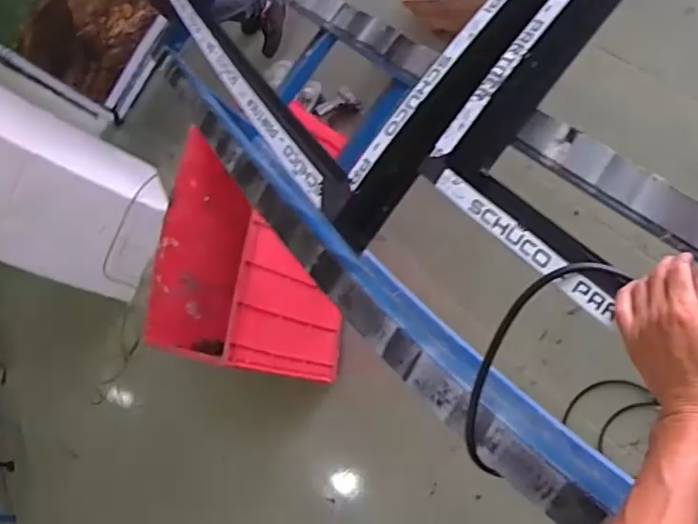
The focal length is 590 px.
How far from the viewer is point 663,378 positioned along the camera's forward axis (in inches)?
15.76

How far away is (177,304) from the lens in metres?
1.933

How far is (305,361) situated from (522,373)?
0.660 meters

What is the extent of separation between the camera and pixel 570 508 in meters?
0.505

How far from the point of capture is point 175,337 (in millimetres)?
1940

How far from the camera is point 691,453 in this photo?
1.154 ft

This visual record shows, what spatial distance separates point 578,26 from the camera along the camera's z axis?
599 mm

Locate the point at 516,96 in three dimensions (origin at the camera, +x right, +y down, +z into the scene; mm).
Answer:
(184, -187, 624)

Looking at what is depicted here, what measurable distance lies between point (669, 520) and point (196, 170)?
1.916 m

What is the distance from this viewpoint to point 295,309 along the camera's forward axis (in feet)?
5.653

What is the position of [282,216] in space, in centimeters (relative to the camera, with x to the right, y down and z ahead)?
(-10.2, -6.4, 88.4)

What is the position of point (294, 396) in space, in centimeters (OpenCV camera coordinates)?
(-19.5, 41.5, 183.1)

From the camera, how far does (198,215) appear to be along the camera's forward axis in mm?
2016

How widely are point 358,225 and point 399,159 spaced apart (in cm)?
10.0

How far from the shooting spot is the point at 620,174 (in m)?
0.547
